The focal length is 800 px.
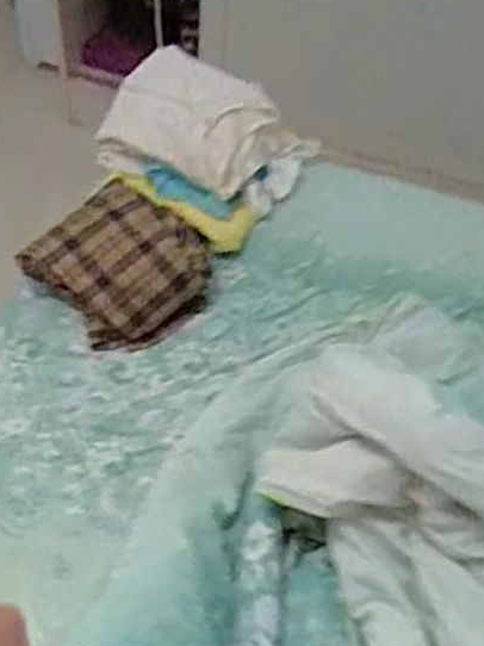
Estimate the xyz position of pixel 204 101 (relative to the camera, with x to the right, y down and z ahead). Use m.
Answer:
(-0.065, -0.381, 1.405)

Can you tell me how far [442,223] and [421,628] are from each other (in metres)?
0.771

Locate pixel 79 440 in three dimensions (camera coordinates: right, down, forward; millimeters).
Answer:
(-220, 159, 1065)

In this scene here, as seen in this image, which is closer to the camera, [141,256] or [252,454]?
[252,454]

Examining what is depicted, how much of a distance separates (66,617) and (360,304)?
2.185 feet

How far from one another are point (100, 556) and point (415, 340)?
1.669 feet

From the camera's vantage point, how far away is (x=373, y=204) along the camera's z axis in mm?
1414

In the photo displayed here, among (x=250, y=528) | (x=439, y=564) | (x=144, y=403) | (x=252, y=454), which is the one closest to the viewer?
(x=439, y=564)

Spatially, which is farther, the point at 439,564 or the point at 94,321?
the point at 94,321

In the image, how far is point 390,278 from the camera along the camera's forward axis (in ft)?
4.312

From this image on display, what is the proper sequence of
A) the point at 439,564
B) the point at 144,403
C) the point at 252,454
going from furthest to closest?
the point at 144,403, the point at 252,454, the point at 439,564

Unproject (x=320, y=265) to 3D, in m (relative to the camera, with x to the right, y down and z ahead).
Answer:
(0.130, -0.095, 1.339)

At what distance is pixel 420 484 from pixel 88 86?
6.439 ft

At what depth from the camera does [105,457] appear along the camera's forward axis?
1.055 metres

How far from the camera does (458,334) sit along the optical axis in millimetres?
1116

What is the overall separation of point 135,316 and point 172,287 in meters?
0.070

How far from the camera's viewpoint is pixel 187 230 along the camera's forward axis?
1.288m

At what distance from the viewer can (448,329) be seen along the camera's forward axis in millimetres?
1114

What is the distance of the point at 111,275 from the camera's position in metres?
1.186

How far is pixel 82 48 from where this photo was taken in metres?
2.535

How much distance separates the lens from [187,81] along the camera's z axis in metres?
1.385

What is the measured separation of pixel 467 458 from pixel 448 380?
11.37 inches
